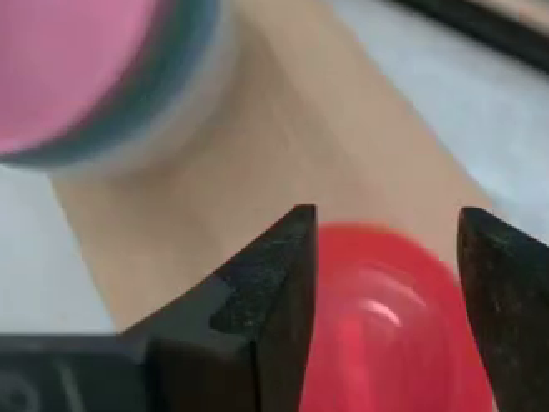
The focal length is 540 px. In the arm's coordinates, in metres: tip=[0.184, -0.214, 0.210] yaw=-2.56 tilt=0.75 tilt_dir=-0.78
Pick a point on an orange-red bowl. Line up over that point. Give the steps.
Orange-red bowl: pixel (381, 333)
Going straight down, the gripper lands at: (426, 296)
Offset right in the image ≈ -0.023 m
Offset up in the image ≈ -0.016 m
Image right, in the arm's axes = (cos(yaw), sin(yaw)) = (cos(-2.56), sin(-2.56)) = (-0.836, -0.549)
Image up, in the arm's axes = (-sin(yaw), cos(yaw)) = (0.549, -0.836)
Move = offset right × image right + offset up × image up = -0.023 × (-0.836, -0.549) + (-0.016) × (0.549, -0.836) = (0.010, 0.026) m
Target = tip + move = (0.184, -0.214) + (0.010, 0.026) = (0.194, -0.188) m
Distance to move = √(0.010² + 0.026²) = 0.028 m
Lined up before moving (within 0.02 m)? 0.028 ≥ 0.02, so no
